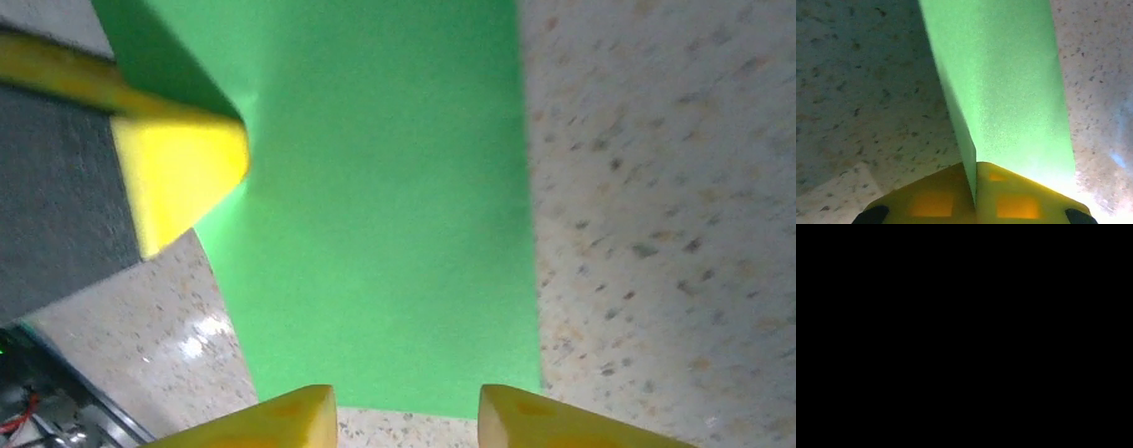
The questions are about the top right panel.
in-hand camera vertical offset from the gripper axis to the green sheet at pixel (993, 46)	3.1 centimeters up
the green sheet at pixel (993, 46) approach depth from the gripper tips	3.9 centimeters
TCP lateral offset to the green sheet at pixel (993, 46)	0.7 centimeters to the right
